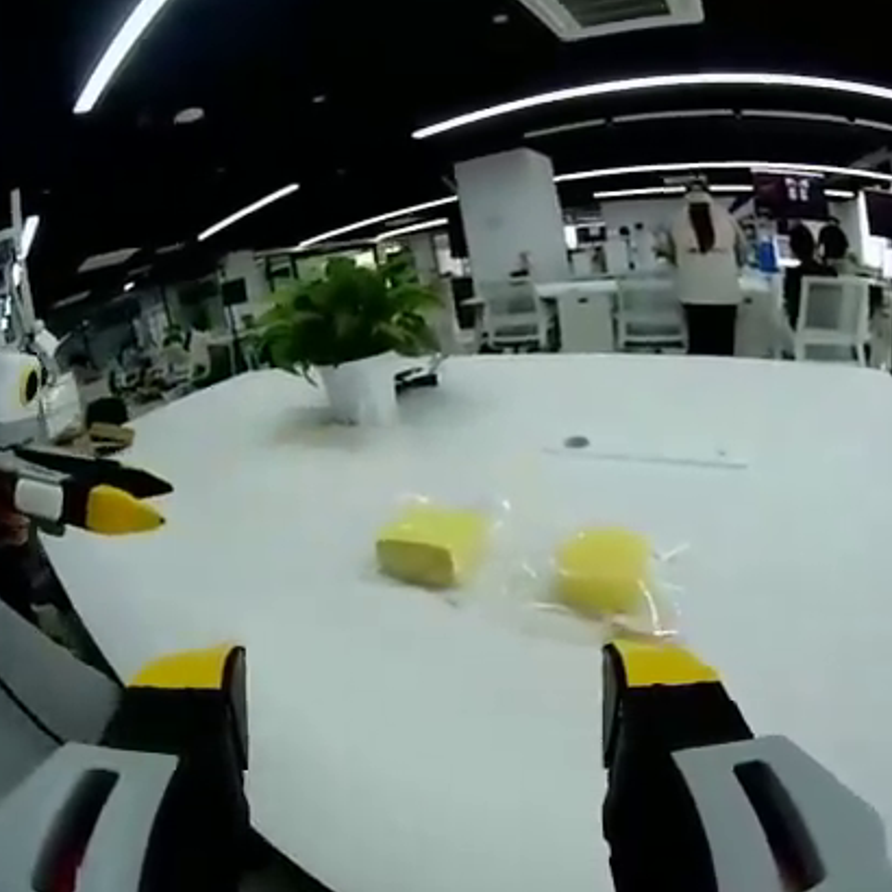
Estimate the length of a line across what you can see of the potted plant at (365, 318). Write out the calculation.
Physical span ≈ 28.4 cm
Edge pixels: (319, 375), (410, 266)
Apparent span = sqrt((410 - 319)^2 + (375 - 266)^2) = 142 px
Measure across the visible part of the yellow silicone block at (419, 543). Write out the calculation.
Physical span ≈ 9.8 cm
Edge pixels: (379, 537), (482, 554)
Apparent span = sqrt((482 - 379)^2 + (554 - 537)^2) = 104 px
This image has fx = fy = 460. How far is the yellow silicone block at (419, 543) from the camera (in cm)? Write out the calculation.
Depth = focal length * physical span / apparent span = 460 * 9.8 / 104 = 43.3 cm
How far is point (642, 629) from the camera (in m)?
0.303
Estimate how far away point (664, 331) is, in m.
2.742
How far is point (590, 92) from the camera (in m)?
2.985
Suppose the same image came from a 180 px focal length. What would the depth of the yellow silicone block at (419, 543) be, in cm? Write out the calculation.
Depth = focal length * physical span / apparent span = 180 * 9.8 / 104 = 17.0 cm
